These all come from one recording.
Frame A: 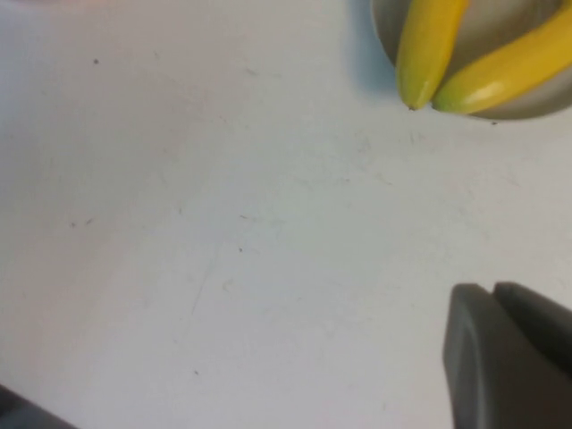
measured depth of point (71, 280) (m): 0.37
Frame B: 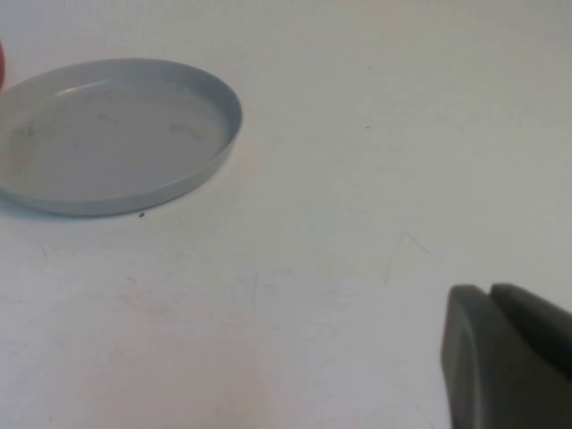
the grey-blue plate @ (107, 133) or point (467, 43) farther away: point (467, 43)
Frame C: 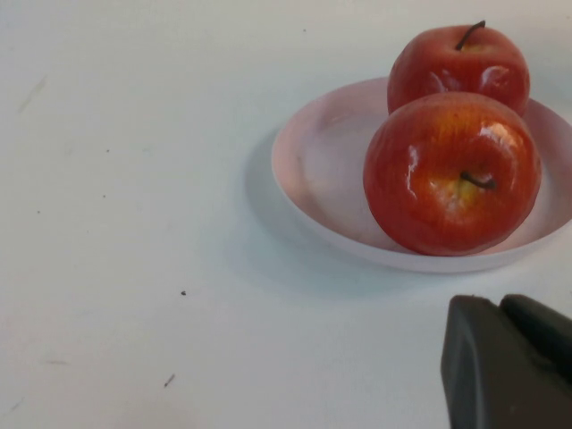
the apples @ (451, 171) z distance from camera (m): 0.24
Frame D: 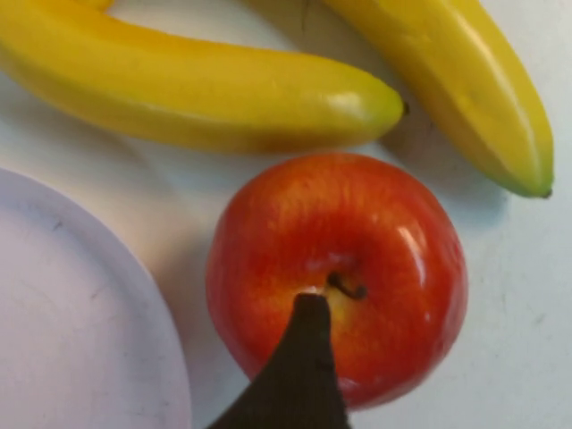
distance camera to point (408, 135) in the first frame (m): 0.37
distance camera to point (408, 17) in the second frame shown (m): 0.59
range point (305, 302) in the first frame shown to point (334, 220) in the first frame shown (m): 0.06
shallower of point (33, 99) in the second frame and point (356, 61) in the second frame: point (33, 99) in the second frame
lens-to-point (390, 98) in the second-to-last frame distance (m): 0.33
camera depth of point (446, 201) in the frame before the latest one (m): 0.24
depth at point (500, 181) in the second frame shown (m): 0.37
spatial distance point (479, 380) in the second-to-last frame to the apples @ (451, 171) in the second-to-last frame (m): 0.18
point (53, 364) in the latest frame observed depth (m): 0.21
